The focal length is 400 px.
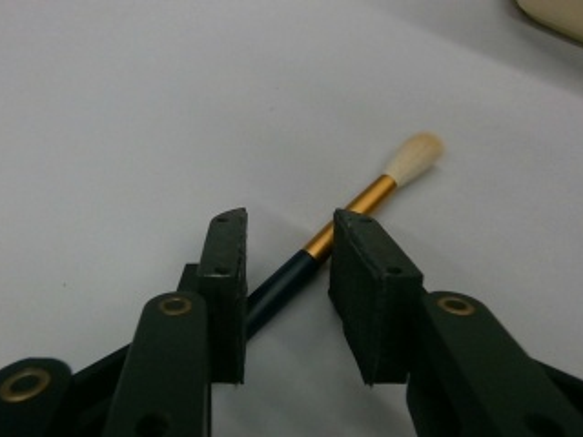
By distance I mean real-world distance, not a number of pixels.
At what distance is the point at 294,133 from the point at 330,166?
0.054 ft

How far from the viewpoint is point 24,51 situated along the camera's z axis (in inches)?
5.42

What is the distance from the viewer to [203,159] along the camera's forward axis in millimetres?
123

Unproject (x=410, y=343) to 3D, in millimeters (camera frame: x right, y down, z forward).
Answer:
(21, 22, 72)

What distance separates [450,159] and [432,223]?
0.080 ft

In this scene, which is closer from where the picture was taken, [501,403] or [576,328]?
[501,403]

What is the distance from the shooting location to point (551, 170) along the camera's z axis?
130 millimetres

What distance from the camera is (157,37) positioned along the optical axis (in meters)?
0.145

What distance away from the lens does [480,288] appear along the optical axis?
11.1cm

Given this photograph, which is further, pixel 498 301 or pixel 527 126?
pixel 527 126

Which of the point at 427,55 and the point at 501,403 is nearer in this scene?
the point at 501,403

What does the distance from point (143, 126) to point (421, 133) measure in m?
0.091

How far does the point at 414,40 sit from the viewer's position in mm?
152

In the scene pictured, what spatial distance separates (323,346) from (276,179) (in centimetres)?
5.0

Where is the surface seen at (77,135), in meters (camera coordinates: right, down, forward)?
(-0.070, -0.027, 0.123)

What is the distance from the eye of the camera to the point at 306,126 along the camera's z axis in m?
0.131

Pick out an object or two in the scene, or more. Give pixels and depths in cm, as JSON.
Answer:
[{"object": "brush", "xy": [368, 197], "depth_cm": 11.8}]

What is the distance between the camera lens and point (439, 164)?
0.128m
